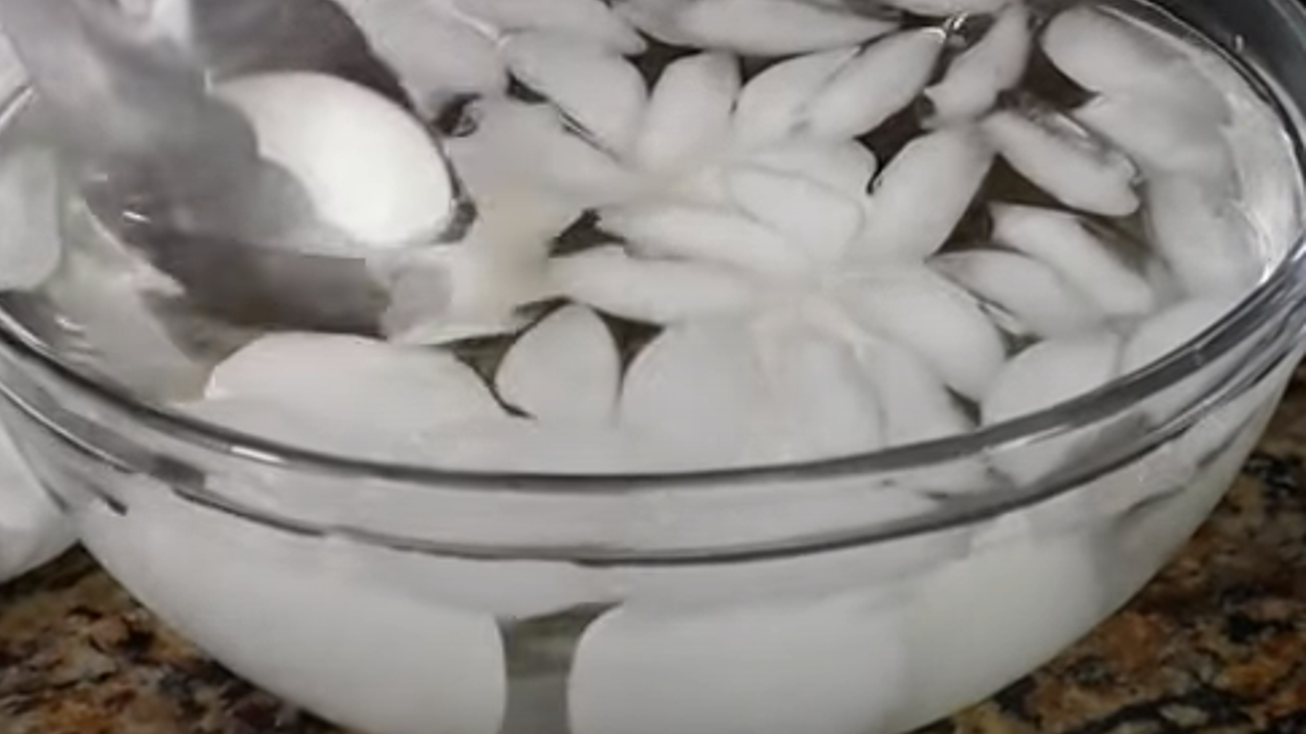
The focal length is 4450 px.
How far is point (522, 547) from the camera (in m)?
0.73
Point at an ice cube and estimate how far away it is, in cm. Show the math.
Pixel: (769, 25)
Edge pixels: (673, 20), (893, 28)
Size in pixels = √((893 − 673)² + (28 − 20)²) = 220 px
True size ≈ 4.6 cm
Depth = focal length × true size ÷ size in pixels = 4450 × 4.6 ÷ 220 = 93.0 cm
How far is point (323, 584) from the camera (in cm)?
75.4
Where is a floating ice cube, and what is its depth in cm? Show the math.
Pixel: (347, 391)
Edge pixels: (208, 383), (495, 401)
Size in pixels = √((495 − 208)² + (401 − 383)²) = 288 px
True size ≈ 5.2 cm
Depth = focal length × true size ÷ size in pixels = 4450 × 5.2 ÷ 288 = 80.3 cm
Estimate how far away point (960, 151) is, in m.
0.88
